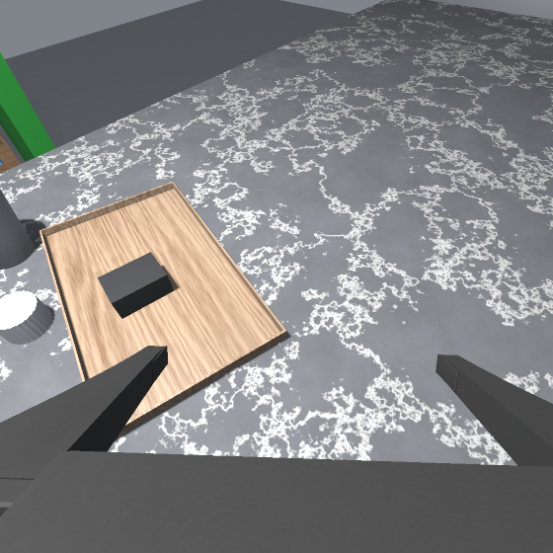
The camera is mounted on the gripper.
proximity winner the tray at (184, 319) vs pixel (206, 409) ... pixel (206, 409)
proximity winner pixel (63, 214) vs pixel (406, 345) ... pixel (406, 345)
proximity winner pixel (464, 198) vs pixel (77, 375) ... pixel (77, 375)
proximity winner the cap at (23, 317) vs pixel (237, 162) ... the cap at (23, 317)
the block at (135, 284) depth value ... 374mm
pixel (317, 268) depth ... 427mm
